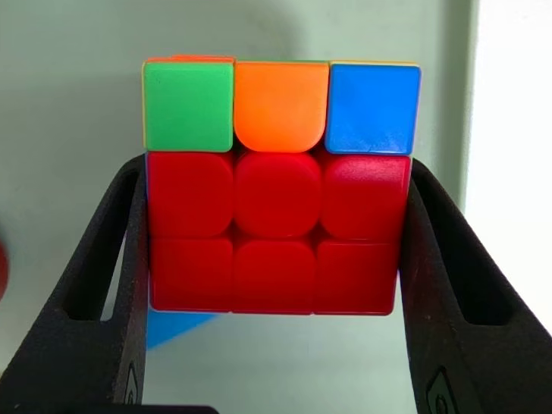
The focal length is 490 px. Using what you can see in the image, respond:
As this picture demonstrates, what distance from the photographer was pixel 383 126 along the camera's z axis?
111 mm

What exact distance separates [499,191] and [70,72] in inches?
6.79

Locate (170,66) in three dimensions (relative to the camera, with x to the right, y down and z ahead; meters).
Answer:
(-0.023, -0.030, 0.103)

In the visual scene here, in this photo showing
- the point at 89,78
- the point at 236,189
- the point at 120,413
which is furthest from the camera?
the point at 89,78

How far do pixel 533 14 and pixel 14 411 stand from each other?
0.208 m

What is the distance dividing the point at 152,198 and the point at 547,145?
16.4 cm

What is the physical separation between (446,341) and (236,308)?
0.051 meters

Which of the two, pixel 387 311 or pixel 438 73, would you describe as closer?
pixel 387 311

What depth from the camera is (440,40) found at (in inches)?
7.33

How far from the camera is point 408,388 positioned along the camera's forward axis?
220 millimetres

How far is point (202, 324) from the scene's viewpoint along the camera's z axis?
0.660ft

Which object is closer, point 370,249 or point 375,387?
point 370,249

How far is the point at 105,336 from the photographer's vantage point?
3.06 inches

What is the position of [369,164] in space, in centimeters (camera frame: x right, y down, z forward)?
(2.1, -1.0, 11.4)

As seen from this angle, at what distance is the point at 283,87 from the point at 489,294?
0.189 ft

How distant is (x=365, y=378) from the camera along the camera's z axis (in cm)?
21.6

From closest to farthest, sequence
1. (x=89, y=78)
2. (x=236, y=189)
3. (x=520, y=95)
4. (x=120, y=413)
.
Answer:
(x=120, y=413), (x=236, y=189), (x=89, y=78), (x=520, y=95)

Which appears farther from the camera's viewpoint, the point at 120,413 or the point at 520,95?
the point at 520,95

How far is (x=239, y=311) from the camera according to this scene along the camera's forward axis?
0.121 m

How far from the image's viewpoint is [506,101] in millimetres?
197

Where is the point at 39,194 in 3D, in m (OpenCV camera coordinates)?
(-0.091, -0.005, 0.181)

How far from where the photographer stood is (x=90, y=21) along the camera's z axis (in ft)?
0.555

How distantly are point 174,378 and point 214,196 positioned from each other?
0.122m
